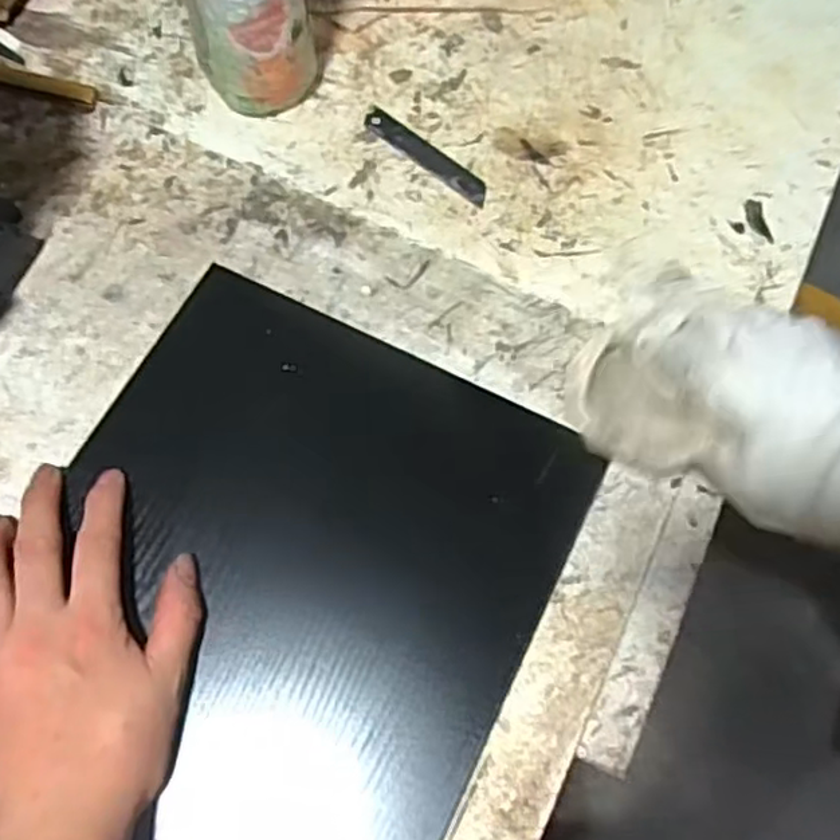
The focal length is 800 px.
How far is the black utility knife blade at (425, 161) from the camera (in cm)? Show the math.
Edge pixels: (366, 113), (485, 198)
Real size ~ 9.1 cm
Apparent size = sqrt((485 - 366)**2 + (198 - 113)**2) = 146 px
Distance = focal length * real size / apparent size = 800 * 9.1 / 146 = 49.9 cm
